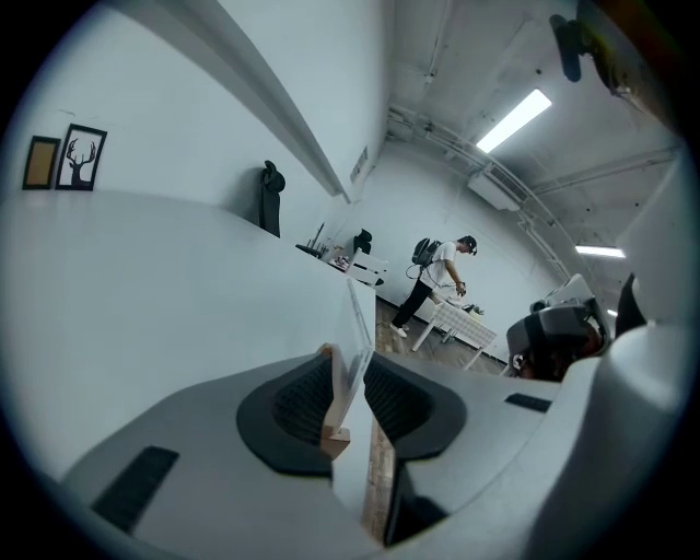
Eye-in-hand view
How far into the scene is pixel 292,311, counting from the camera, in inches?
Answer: Around 11.6 inches
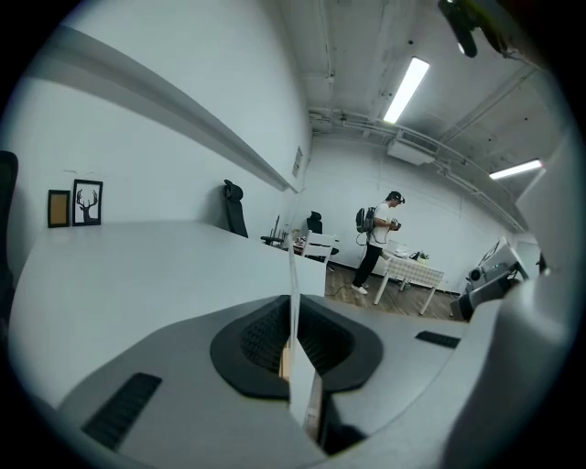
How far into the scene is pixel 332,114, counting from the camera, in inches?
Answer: Around 77.9 inches
